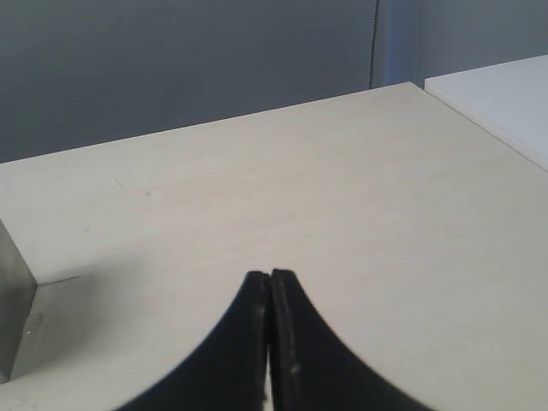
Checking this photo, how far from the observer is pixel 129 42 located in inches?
31.58

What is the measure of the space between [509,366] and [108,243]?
380mm

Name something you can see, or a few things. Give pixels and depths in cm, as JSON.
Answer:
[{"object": "rack", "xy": [13, 318], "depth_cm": 35.3}]

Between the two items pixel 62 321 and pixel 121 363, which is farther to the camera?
pixel 62 321

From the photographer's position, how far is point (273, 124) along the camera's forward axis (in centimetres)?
63.9

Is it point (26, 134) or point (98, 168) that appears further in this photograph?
point (26, 134)

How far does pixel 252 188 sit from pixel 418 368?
0.274 m

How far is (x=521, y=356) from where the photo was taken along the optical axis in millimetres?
299

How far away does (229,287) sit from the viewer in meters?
0.383

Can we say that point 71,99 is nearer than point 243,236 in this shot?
No

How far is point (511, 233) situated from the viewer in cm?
39.9

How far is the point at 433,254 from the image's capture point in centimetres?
38.7

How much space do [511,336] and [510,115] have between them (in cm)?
36.2

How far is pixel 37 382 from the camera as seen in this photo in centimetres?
32.7

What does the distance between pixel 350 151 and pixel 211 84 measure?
417 mm

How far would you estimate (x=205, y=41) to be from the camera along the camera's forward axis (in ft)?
2.675

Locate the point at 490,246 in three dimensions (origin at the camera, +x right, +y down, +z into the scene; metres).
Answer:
(0.198, 0.053, 0.388)

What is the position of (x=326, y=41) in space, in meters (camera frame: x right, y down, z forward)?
(0.106, -0.290, 0.839)
